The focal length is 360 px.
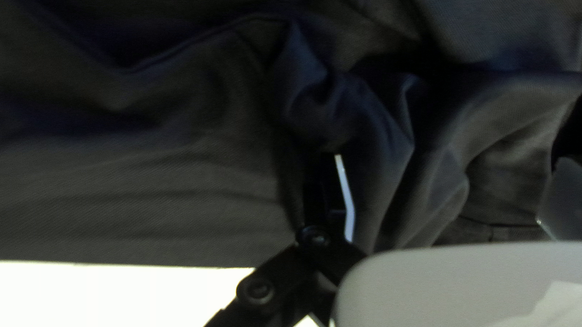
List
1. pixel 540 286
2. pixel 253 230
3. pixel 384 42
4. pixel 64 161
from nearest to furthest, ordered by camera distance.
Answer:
pixel 540 286 < pixel 64 161 < pixel 384 42 < pixel 253 230

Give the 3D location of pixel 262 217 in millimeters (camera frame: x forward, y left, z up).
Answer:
(166, 13, -25)

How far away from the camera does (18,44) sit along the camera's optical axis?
10.8 centimetres

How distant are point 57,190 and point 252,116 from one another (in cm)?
7.5

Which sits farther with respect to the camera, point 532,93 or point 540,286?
point 532,93

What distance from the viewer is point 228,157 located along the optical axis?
0.147 metres

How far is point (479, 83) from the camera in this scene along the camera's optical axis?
0.155 meters

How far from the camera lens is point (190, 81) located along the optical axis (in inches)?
5.14

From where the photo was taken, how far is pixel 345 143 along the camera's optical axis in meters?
0.146

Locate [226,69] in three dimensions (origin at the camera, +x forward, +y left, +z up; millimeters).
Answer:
(133, 23, 34)

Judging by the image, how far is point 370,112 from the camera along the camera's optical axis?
14.2cm

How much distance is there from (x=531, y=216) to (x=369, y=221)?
0.130 m

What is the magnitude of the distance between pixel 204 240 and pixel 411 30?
4.87 inches

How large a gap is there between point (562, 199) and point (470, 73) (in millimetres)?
61

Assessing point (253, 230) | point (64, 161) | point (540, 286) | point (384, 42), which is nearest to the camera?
point (540, 286)

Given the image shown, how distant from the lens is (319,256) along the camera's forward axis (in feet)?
0.317

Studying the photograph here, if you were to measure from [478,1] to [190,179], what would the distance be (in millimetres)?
135

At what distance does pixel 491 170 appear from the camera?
0.200m

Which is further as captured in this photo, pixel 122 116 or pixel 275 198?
pixel 275 198

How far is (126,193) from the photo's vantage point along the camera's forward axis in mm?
139

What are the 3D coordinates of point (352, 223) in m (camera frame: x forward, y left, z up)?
(0.113, -0.019, -0.019)

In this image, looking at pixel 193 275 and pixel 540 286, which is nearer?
pixel 540 286

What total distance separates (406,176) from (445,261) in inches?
3.49
